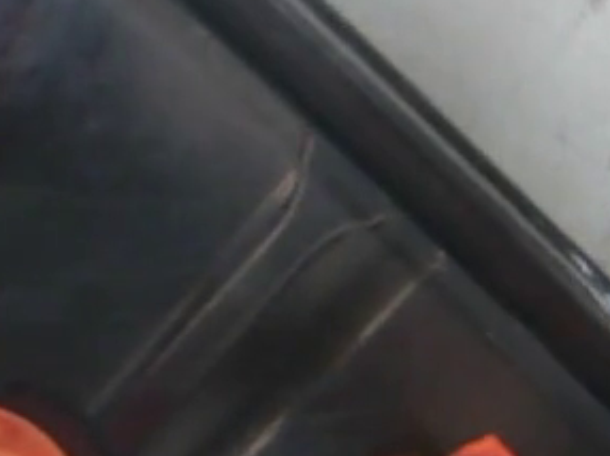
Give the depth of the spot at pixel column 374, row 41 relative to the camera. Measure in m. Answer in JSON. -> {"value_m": 0.185}
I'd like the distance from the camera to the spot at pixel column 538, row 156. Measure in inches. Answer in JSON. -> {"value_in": 7.1}
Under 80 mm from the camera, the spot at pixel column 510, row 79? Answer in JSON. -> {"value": false}
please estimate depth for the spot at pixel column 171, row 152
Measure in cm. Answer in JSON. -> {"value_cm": 17.8}
